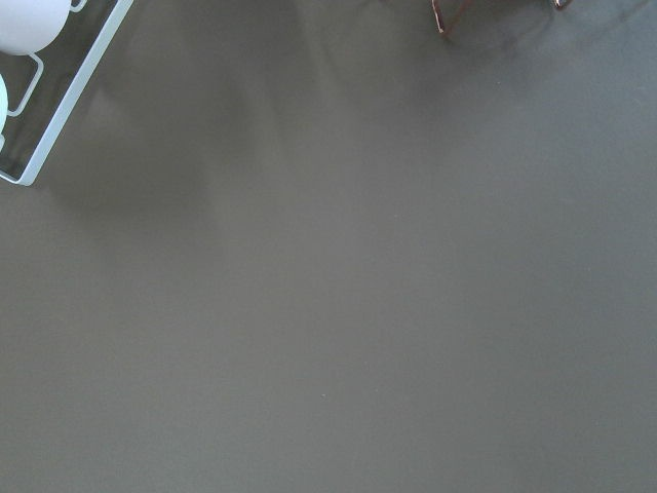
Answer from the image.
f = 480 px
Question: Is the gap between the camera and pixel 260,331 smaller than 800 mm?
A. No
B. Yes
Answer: B

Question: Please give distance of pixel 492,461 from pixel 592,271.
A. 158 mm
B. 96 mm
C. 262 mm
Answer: A

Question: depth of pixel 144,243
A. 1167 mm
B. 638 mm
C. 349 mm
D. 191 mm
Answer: C

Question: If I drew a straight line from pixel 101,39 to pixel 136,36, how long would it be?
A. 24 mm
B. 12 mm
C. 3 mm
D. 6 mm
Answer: A

